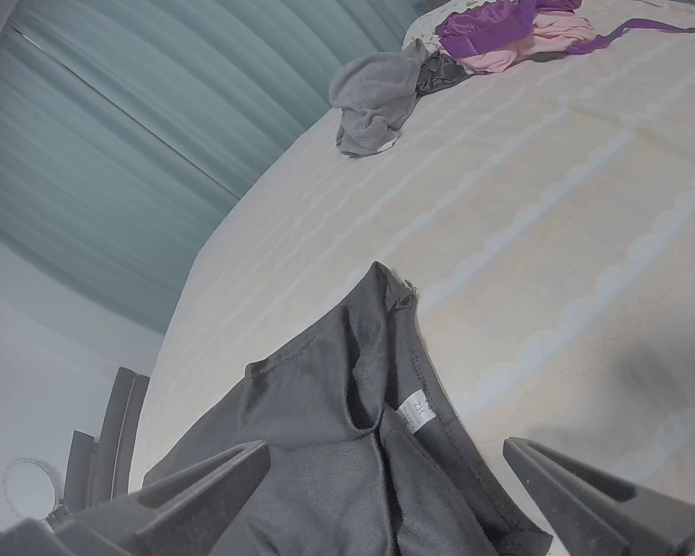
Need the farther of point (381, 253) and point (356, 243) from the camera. point (356, 243)
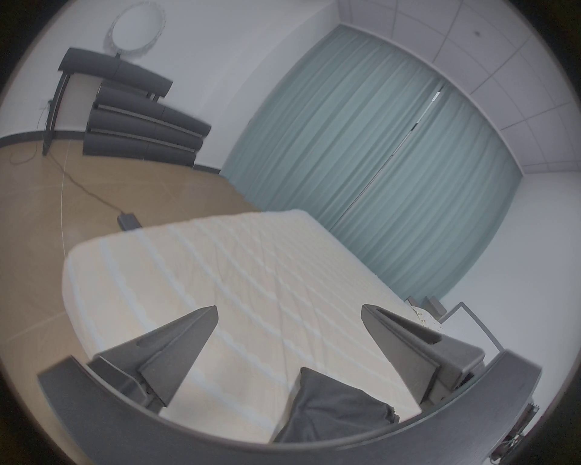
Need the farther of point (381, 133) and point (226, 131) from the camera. point (226, 131)
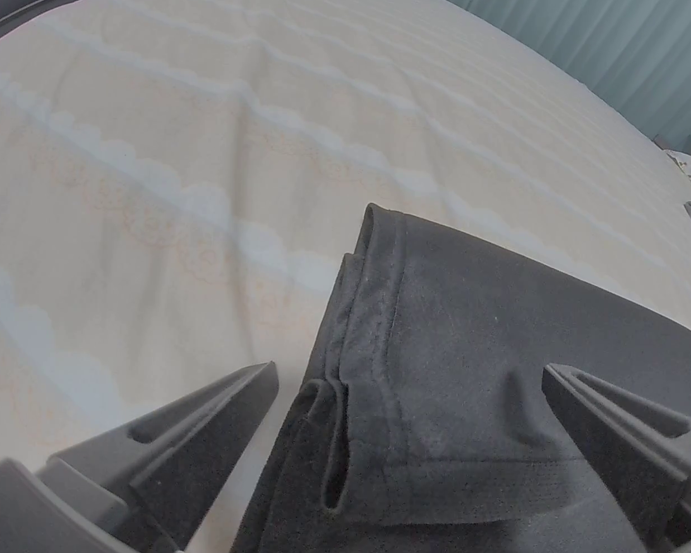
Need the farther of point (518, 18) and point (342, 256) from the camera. point (518, 18)
